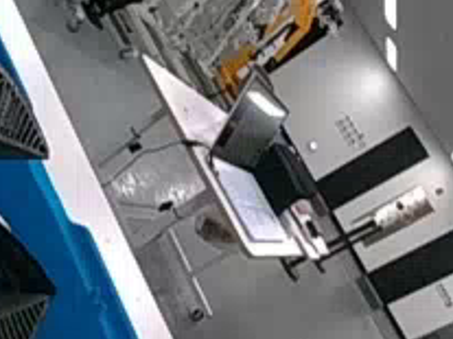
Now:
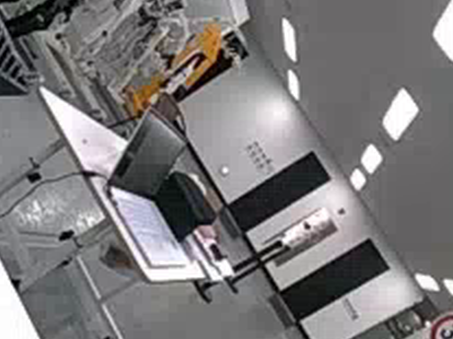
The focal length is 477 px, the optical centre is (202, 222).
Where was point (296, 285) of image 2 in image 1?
[385, 268]
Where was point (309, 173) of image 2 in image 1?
[405, 150]
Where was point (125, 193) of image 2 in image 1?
[226, 164]
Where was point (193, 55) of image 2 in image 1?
[285, 25]
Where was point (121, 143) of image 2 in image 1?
[218, 113]
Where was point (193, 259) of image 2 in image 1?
[290, 234]
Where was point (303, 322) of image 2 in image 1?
[390, 306]
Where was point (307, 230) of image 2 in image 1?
[400, 210]
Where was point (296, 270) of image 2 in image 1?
[385, 252]
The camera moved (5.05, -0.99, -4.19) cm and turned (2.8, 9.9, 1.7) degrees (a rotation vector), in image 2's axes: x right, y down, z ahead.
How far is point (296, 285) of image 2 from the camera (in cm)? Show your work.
Match in image 1: (385, 268)
Lens distortion: small
With the camera's turn undone = (385, 268) rotated by (-2.8, -9.9, -1.7) degrees = (298, 285)
Disparity in x = 298 - 296 = 2 px, too small to triangulate
Estimated depth ~ 893.5 cm
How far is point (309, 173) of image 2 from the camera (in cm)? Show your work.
Match in image 1: (405, 150)
Lens distortion: small
With the camera's turn undone = (405, 150) rotated by (-2.8, -9.9, -1.7) degrees = (311, 173)
Disparity in x = 311 - 309 = 2 px, too small to triangulate
Estimated depth ~ 847.7 cm
